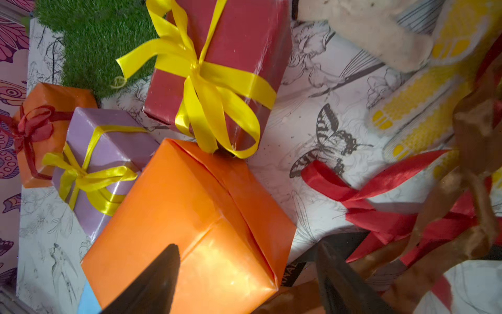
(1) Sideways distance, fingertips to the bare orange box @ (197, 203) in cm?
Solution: left: 3.9
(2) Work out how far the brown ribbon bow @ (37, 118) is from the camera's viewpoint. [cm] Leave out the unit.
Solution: 27.8
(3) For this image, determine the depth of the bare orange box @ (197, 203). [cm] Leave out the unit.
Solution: 13.7
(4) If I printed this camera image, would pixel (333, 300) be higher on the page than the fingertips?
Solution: no
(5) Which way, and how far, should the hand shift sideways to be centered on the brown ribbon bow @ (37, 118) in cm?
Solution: left: 33.3
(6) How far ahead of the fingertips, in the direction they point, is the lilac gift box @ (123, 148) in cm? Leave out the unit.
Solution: 14.2
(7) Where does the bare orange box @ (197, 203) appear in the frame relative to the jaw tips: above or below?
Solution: above
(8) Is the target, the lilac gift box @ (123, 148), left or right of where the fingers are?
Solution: left
